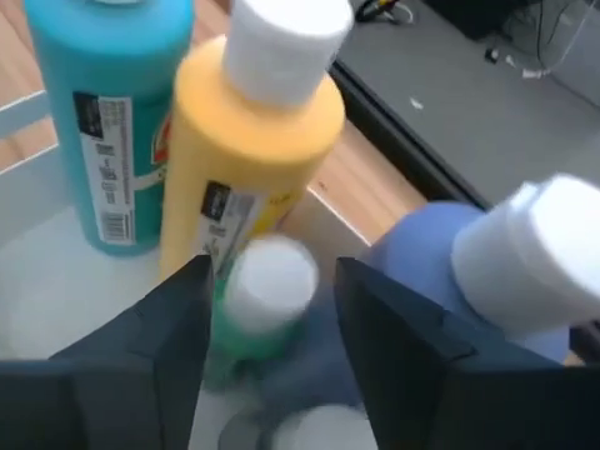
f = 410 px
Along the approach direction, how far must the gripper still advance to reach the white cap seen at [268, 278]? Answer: Approximately 1.1 centimeters.
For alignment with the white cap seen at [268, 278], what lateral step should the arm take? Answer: 0.3 centimeters to the left.
